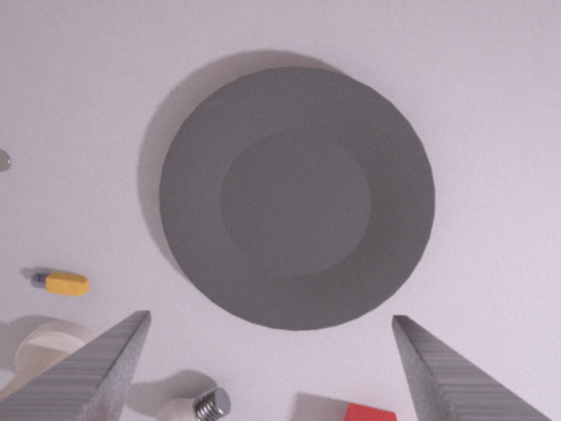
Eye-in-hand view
**Quick one: lateral offset from the jaws to the bulb in centimeters? No need to be exact.**
7 centimeters left.

**How far ahead, along the approach direction, is the plug from the gripper fingers in centimeters? No need to be exact.**
19 centimeters.

**How far is the plate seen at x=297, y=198 from my fingertips in centimeters? No need to be exact.**
19 centimeters.

